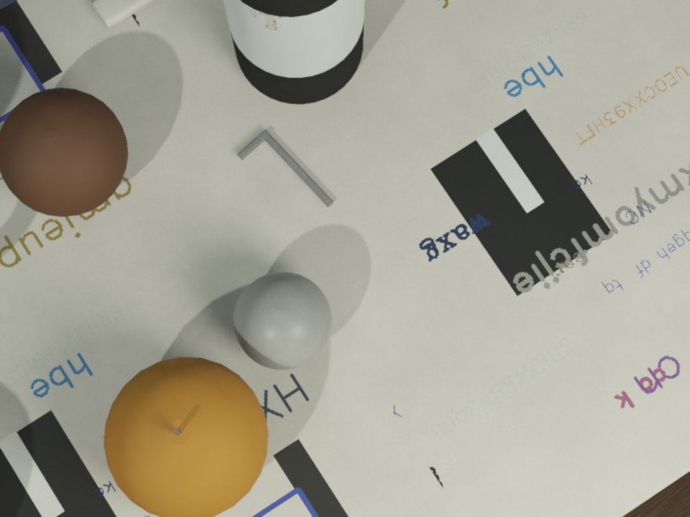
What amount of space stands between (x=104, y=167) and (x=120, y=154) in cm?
1.2

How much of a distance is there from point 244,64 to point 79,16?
88mm

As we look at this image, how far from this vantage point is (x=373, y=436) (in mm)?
675

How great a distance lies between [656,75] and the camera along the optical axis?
70.7 centimetres

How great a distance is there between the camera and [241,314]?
25.61 inches

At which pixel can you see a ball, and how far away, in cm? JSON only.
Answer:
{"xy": [282, 320], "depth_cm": 64.2}

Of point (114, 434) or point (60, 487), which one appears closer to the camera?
point (114, 434)

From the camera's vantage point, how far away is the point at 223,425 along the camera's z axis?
2.022ft

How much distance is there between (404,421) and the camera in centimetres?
67.6

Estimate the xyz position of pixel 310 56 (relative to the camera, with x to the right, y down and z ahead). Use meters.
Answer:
(-0.015, -0.085, 0.640)

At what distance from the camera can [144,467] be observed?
24.16 inches

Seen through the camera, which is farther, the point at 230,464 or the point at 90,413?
the point at 90,413

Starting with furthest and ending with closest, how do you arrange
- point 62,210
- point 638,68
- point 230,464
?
point 638,68 > point 62,210 > point 230,464

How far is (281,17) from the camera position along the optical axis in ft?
1.943

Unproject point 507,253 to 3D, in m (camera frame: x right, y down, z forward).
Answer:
(0.073, -0.002, 0.691)

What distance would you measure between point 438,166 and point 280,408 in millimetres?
132

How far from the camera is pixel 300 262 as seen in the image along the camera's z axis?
69.0cm

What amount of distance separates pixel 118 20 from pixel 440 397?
22.9 cm
